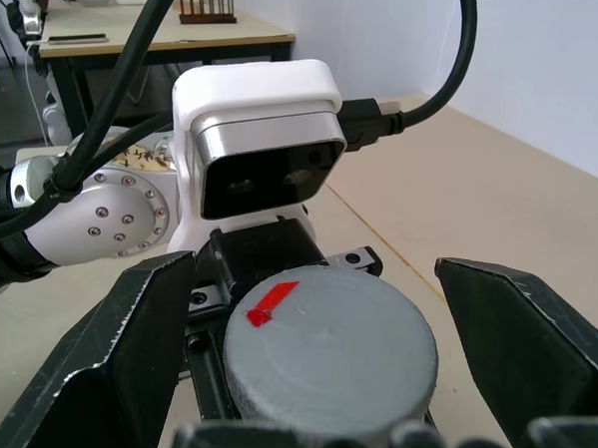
distance from the point at (374, 277) to the point at (329, 170)?
[a] 3.7 centimeters
[b] 9.8 centimeters
[c] 6.0 centimeters
[a] 3.7 centimeters
Compare the depth of the point at (374, 277) and the point at (324, 400). Which is farther?
[a] the point at (324, 400)
[b] the point at (374, 277)
[b] the point at (374, 277)
distance from camera to the point at (300, 218)?
[a] 4.4 centimeters
[b] 16.4 centimeters
[c] 8.5 centimeters
[b] 16.4 centimeters
Can you tell how far the point at (159, 146) is from the camera?
[a] 75.2 centimeters
[b] 39.3 centimeters
[c] 20.6 centimeters
[c] 20.6 centimeters
Going by depth from the camera, is the point at (329, 170) the nearer one relative to the point at (291, 215)?
[a] No
[b] Yes
[b] Yes
